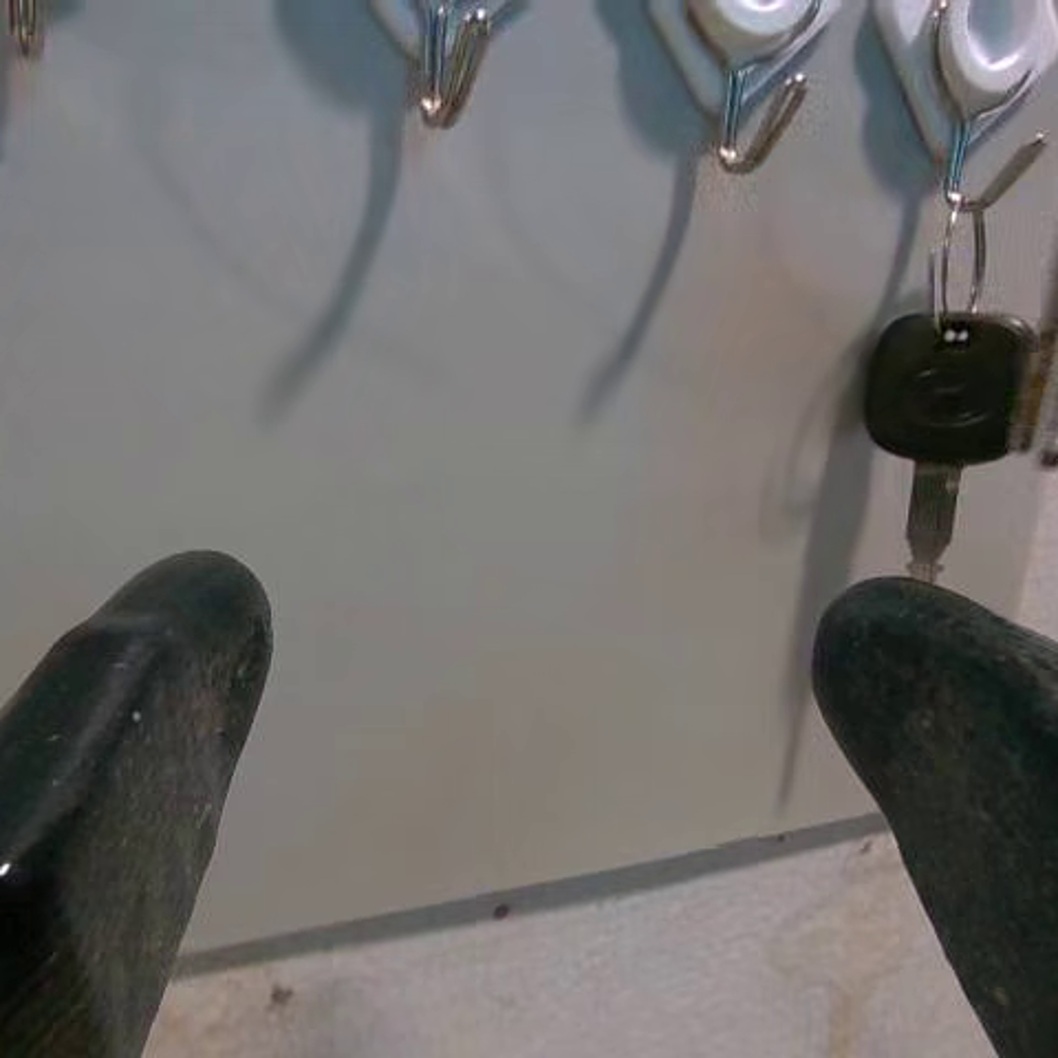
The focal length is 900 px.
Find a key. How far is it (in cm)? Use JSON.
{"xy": [944, 384], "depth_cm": 20.0}
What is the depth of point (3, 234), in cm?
12.7
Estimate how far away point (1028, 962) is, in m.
0.069
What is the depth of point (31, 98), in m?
0.125
